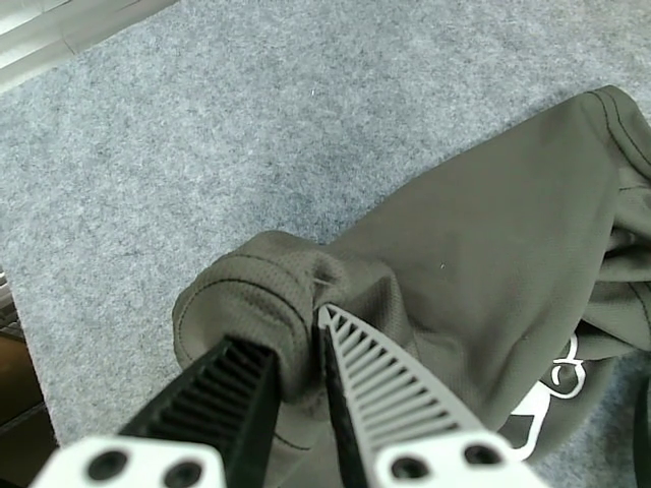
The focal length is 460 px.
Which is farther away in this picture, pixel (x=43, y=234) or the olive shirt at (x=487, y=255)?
Pixel (x=43, y=234).

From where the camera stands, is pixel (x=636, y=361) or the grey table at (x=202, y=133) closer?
Pixel (x=636, y=361).

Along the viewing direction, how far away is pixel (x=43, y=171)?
29.8 cm.

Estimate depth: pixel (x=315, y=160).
28.0 cm.

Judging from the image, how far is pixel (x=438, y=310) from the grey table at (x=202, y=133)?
18.4 cm.

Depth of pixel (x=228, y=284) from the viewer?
12.4 cm.

